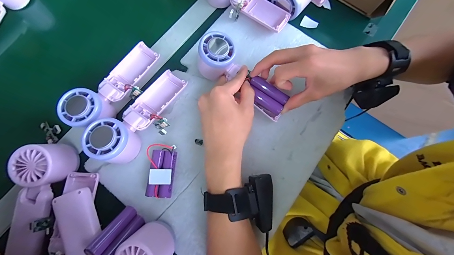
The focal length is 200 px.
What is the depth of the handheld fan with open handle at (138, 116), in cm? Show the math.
Endpoints: (85, 154), (187, 83)
True size ≈ 18.1 cm
Size in pixels = √((187 - 85)² + (154 - 83)²) = 124 px
Distance = focal length × true size / size in pixels = 200 × 18.1 / 124 = 29.2 cm
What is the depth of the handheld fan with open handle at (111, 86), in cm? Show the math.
Endpoints: (62, 122), (159, 55)
True size ≈ 18.8 cm
Size in pixels = √((159 - 62)² + (122 - 55)²) = 118 px
Distance = focal length × true size / size in pixels = 200 × 18.8 / 118 = 31.9 cm
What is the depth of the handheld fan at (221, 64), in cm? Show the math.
Endpoints: (199, 40), (278, 118)
True size ≈ 17.5 cm
Size in pixels = √((278 - 199)² + (118 - 40)²) = 111 px
Distance = focal length × true size / size in pixels = 200 × 17.5 / 111 = 31.5 cm
